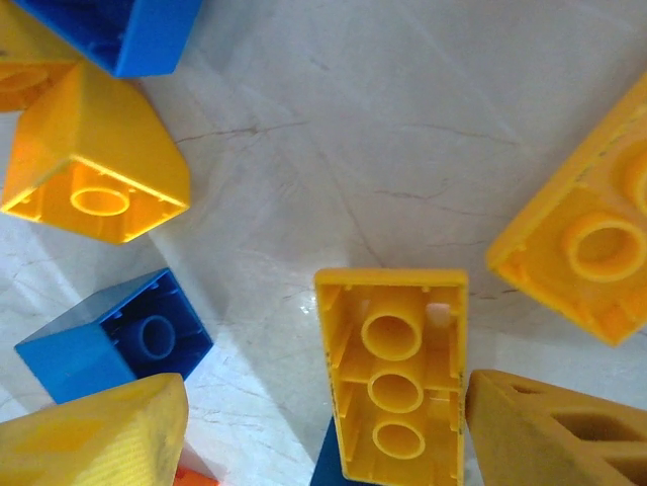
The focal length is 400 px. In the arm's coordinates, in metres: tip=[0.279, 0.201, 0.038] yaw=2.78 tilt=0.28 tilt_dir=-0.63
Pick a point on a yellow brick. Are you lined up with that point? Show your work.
Yellow brick: at (392, 370)
Where the gripper would land: (328, 386)
Gap right in the image ≈ 0.015 m
Gap up in the image ≈ 0.008 m
Image right, in the arm's axes = (cos(yaw), sin(yaw)) = (cos(2.78), sin(2.78)) = (-0.935, 0.354)
Image up, in the arm's axes = (-sin(yaw), cos(yaw)) = (-0.354, -0.935)
Move = gap right × image right + gap up × image up = 0.015 × (-0.935, 0.354) + 0.008 × (-0.354, -0.935) = (-0.017, -0.002) m
Target = tip + move = (0.279, 0.201) + (-0.017, -0.002) = (0.262, 0.199) m
Length of the move = √((-0.017)² + (-0.002)²) = 0.017 m
Lined up (within 0.02 m)? 0.017 < 0.02, so yes
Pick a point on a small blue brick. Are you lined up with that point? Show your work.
Small blue brick: at (113, 344)
Where the gripper would land: (328, 386)
Gap right in the image ≈ -0.057 m
Gap up in the image ≈ 0.005 m
Image right, in the arm's axes = (cos(yaw), sin(yaw)) = (cos(2.78), sin(2.78)) = (-0.935, 0.354)
Image up, in the arm's axes = (-sin(yaw), cos(yaw)) = (-0.354, -0.935)
Move = gap right × image right + gap up × image up = -0.057 × (-0.935, 0.354) + 0.005 × (-0.354, -0.935) = (0.052, -0.025) m
Target = tip + move = (0.279, 0.201) + (0.052, -0.025) = (0.331, 0.176) m
Length of the move = √(0.052² + (-0.025)²) = 0.058 m
Lined up (within 0.02 m)? 0.058 ≥ 0.02, so no
